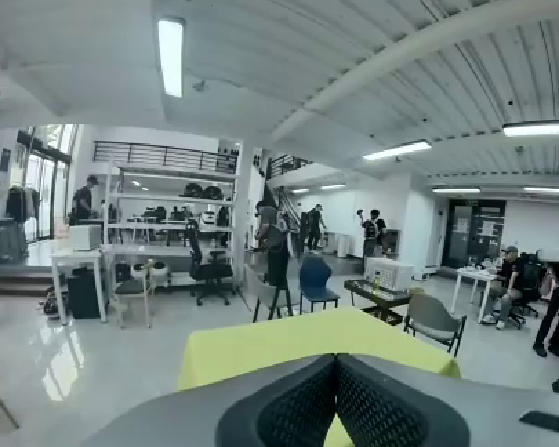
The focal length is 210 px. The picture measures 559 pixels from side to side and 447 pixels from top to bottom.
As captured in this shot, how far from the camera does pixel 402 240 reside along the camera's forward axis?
17.751 ft

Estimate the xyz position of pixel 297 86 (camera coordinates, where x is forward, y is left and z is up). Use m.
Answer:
(2.907, -0.176, 2.022)

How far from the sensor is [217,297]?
144.84 inches

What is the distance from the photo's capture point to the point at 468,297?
148.57 inches

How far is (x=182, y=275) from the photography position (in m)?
4.068

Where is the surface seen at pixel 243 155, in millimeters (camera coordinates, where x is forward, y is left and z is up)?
(4668, 799, 1479)

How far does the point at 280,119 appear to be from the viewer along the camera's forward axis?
413.6cm

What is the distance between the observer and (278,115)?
156.35 inches

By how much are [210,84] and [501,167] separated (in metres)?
6.396

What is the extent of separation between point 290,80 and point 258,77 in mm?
447

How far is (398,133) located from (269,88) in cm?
253.6

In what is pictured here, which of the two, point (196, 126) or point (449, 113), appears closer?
point (449, 113)

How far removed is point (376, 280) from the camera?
198.0 cm

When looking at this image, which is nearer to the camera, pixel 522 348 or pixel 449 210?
pixel 522 348

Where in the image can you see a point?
(336, 363)

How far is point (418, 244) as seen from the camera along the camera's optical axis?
571.2 centimetres

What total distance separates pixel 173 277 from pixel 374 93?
14.961 feet

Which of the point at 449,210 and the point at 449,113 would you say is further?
the point at 449,210
